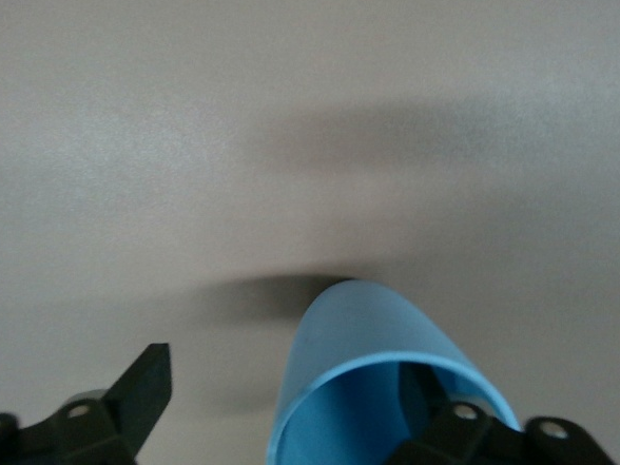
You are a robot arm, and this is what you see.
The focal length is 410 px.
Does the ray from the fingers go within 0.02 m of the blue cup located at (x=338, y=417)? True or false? false
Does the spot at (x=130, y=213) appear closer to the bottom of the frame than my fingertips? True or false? false
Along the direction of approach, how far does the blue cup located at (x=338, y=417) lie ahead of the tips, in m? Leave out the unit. 0.017
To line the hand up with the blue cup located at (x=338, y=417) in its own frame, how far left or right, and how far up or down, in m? right by 0.023, down by 0.030
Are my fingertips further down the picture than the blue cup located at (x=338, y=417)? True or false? false
